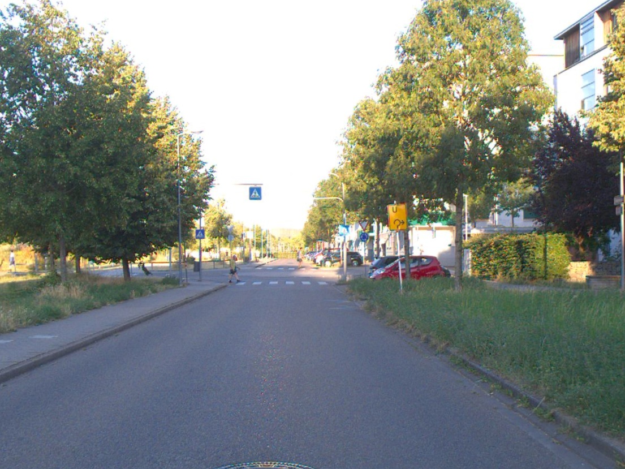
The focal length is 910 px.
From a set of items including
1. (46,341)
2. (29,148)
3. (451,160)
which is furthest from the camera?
(29,148)

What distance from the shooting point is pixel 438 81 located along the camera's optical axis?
2489 centimetres

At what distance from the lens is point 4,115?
92.0 feet

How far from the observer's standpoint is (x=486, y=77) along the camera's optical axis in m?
25.9

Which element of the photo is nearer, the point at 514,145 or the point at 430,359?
the point at 430,359

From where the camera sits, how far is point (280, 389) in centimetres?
1054

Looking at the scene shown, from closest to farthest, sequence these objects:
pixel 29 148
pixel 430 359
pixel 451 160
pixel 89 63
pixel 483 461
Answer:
pixel 483 461
pixel 430 359
pixel 451 160
pixel 29 148
pixel 89 63

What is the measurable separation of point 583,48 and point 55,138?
39180 millimetres

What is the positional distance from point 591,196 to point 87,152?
21.7 meters

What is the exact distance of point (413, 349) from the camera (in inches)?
603

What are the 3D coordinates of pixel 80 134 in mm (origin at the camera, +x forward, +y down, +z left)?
(29512, -3056, 7478)

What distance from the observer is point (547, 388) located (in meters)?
9.21

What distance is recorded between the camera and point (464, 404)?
9497 millimetres

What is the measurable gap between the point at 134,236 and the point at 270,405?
36.1m

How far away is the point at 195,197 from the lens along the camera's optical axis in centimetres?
4548

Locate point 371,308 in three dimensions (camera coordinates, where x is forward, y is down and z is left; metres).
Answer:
(26.37, 2.03, -1.70)

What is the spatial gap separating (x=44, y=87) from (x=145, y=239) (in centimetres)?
1850

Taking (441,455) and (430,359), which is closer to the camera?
(441,455)

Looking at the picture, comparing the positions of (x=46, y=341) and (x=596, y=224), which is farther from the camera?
(x=596, y=224)

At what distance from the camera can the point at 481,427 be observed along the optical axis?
8.30 metres

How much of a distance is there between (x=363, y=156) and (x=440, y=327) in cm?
2409

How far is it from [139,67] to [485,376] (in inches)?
1496

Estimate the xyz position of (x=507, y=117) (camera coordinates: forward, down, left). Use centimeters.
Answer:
(2571, -313, -549)
